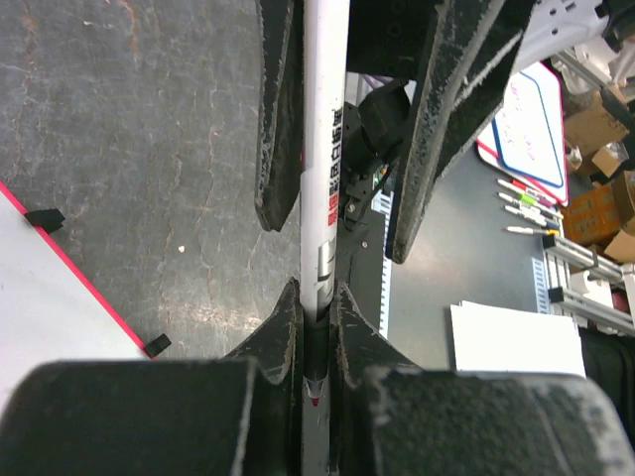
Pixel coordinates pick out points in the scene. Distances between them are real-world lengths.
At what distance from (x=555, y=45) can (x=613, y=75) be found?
1.114 meters

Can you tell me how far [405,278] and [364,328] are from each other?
48.2cm

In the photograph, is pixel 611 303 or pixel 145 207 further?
pixel 611 303

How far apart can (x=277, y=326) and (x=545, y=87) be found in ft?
3.709

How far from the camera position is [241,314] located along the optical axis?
0.429 meters

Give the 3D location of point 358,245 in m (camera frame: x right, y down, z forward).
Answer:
(0.048, 0.009, 0.539)

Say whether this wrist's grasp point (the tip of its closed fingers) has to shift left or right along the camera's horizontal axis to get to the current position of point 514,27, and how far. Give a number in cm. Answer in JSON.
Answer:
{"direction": "right", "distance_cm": 5.9}

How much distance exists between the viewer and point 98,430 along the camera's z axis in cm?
3.0

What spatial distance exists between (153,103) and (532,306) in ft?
2.257

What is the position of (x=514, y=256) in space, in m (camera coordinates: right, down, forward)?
(0.354, 0.032, 0.719)

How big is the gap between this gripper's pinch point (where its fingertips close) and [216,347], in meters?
0.293

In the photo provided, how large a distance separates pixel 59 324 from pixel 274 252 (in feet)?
0.763

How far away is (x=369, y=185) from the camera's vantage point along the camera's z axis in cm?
57.5

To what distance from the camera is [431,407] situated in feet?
0.104

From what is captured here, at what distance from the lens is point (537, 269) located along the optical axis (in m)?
0.743

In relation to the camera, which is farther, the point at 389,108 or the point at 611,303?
the point at 611,303

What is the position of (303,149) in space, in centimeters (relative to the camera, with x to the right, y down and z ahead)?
(-0.5, -2.3, 9.9)

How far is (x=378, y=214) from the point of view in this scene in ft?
1.888

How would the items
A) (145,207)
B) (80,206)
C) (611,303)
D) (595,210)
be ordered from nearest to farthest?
(80,206), (145,207), (611,303), (595,210)

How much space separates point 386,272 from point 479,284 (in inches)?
7.79

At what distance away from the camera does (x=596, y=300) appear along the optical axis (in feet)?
2.584

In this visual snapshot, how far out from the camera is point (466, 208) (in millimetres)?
691

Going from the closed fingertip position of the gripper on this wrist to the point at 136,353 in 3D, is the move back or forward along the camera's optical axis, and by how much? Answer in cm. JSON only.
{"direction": "forward", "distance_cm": 19.0}

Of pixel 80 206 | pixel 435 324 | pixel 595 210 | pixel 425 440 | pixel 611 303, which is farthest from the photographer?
pixel 595 210

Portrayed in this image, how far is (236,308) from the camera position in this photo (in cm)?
42.8

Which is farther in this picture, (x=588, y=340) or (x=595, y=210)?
(x=595, y=210)

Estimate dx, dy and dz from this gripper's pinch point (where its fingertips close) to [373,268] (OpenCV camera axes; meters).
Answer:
(0.071, 0.021, 0.391)
